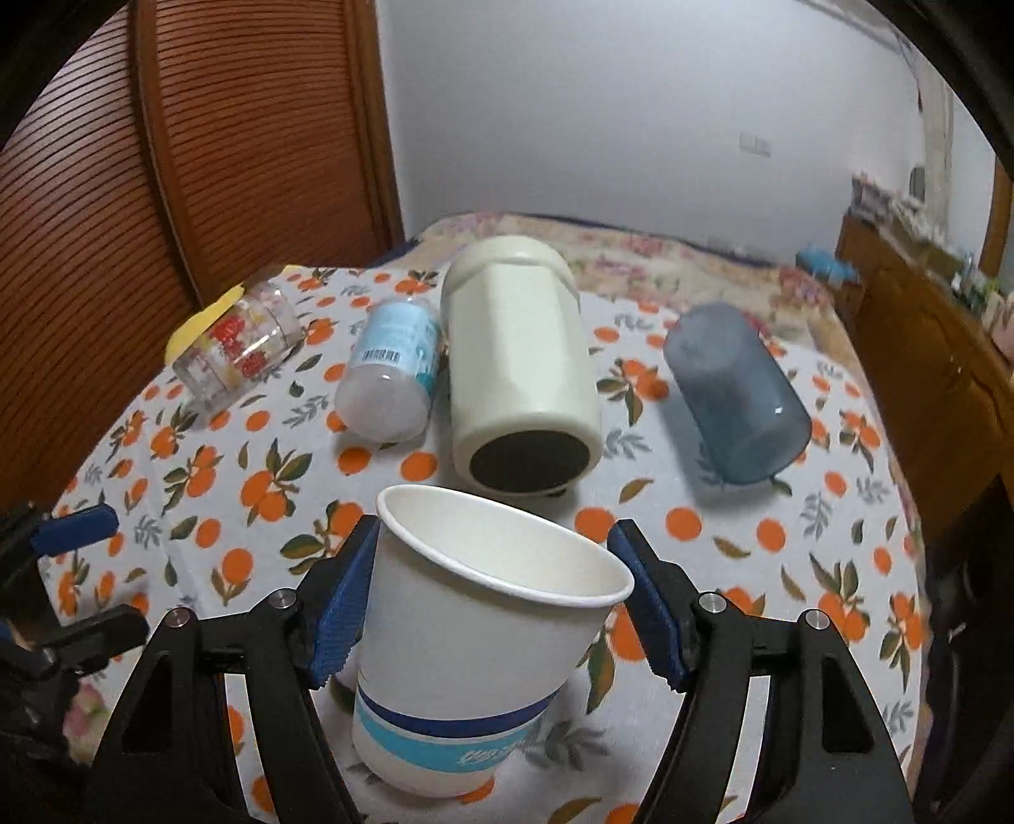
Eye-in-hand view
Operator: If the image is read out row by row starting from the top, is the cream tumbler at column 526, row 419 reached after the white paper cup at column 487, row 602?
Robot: no
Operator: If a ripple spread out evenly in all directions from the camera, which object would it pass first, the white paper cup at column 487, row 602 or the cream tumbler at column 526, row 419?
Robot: the white paper cup
